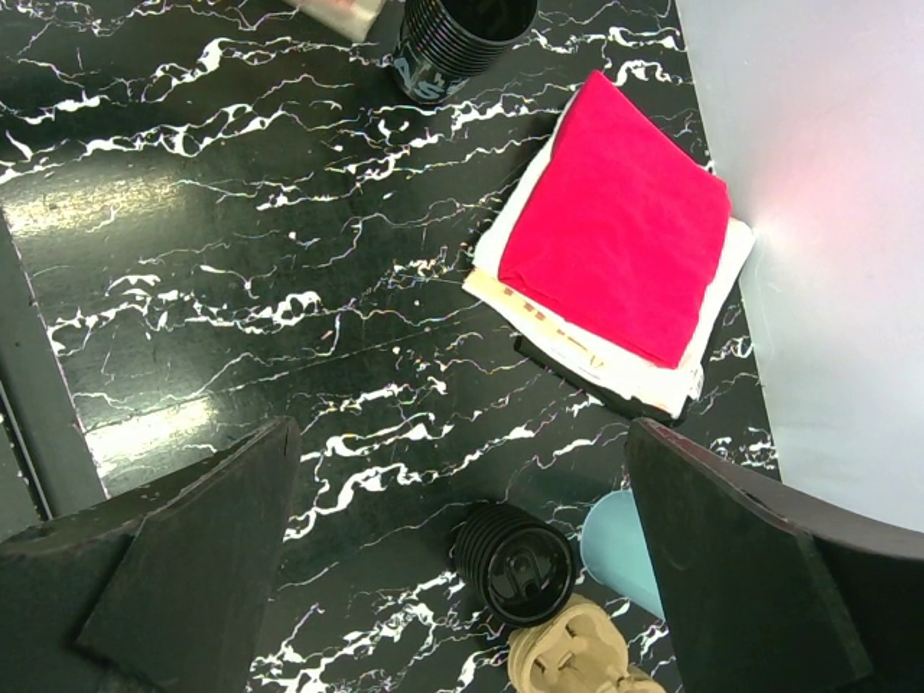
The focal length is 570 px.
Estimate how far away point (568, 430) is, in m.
0.603
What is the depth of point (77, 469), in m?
0.431
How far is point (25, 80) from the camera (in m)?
0.417
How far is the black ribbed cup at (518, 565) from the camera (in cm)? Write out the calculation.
Physical size ≈ 11.0 cm
Endpoints: (467, 523), (564, 604)
Size in the image = √((564 − 467)² + (604 − 523)²) = 126 px
Depth = focal length × physical size / size in the image = 570 × 11.0 / 126 = 49.8 cm
